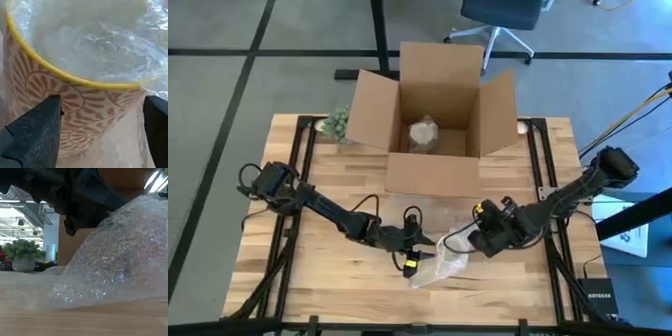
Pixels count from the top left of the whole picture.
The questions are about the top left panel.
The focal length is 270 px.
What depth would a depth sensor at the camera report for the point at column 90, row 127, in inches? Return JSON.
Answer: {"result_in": 6.0}
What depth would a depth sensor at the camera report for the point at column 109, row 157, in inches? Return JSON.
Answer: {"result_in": 8.6}
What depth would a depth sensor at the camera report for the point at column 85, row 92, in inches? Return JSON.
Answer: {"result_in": 5.0}
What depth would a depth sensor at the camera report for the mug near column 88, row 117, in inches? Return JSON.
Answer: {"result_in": 5.6}
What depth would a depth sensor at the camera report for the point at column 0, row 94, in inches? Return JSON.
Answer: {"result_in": 8.7}
